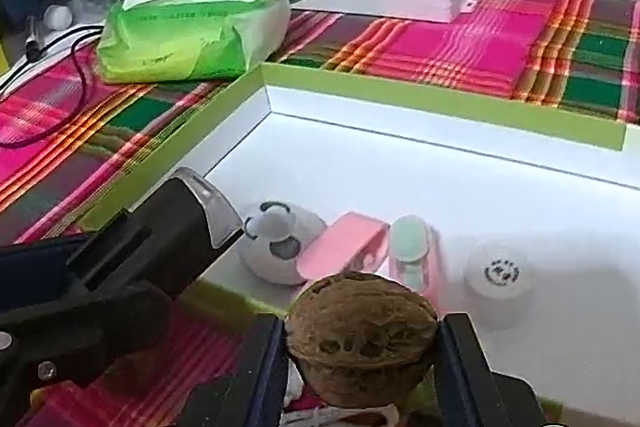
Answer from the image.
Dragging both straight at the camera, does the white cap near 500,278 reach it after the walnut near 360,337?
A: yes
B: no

A

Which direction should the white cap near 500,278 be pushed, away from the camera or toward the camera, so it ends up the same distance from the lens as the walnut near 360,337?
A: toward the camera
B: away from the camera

A

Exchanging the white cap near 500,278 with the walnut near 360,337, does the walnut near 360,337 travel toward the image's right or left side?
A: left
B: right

B

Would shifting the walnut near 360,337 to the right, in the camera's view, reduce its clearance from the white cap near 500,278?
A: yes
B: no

A

